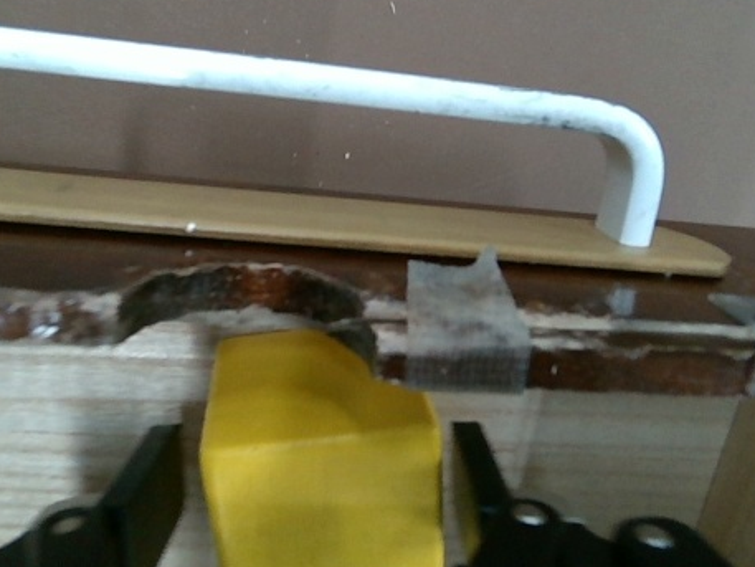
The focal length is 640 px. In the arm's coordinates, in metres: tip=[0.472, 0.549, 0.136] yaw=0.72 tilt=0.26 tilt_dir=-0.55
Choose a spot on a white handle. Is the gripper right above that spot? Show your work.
White handle: at (238, 81)
Going straight down, the gripper lands at: (317, 448)
Gap right in the picture ~ -0.012 m
Gap up in the picture ~ 0.096 m
Picture right, in the arm's axes = (cos(yaw), sin(yaw)) = (cos(0.72), sin(0.72)) = (0.752, 0.659)
Picture up, in the arm's axes = (-sin(yaw), cos(yaw)) = (-0.659, 0.752)
Move = gap right * picture right + gap up * picture up = -0.012 * (0.752, 0.659) + 0.096 * (-0.659, 0.752) = (-0.072, 0.064) m
Target = tip + move = (0.472, 0.549) + (-0.072, 0.064) = (0.400, 0.613) m
Distance to move = sqrt((-0.072)**2 + 0.064**2) = 0.096 m
Lined up (within 0.02 m)? 0.096 >= 0.02, so no
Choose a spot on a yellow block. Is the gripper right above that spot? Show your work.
Yellow block: at (319, 478)
Going straight down, the gripper lands at: (317, 448)
Gap right in the picture ~ 0.000 m
Gap up in the picture ~ 0.016 m, ignoring height (the point only appears below the landing spot because of the viewpoint)
Picture right, in the arm's axes = (cos(yaw), sin(yaw)) = (cos(0.72), sin(0.72)) = (0.752, 0.659)
Picture up, in the arm's axes = (-sin(yaw), cos(yaw)) = (-0.659, 0.752)
Move = gap right * picture right + gap up * picture up = 0.000 * (0.752, 0.659) + 0.016 * (-0.659, 0.752) = (-0.011, 0.012) m
Target = tip + move = (0.472, 0.549) + (-0.011, 0.012) = (0.461, 0.561) m
Distance to move = sqrt((-0.011)**2 + 0.012**2) = 0.016 m
Lined up (within 0.02 m)? 0.016 < 0.02, so yes
